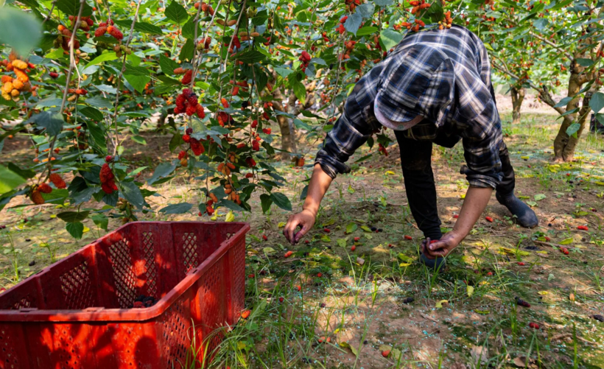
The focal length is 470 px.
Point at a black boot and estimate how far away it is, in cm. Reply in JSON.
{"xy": [518, 210], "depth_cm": 282.9}
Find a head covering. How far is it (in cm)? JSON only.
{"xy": [415, 86], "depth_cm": 160.5}
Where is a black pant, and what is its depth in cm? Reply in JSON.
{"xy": [426, 183], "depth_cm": 230.3}
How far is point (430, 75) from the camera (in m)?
1.610
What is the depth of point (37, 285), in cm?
167.9
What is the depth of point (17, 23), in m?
0.762
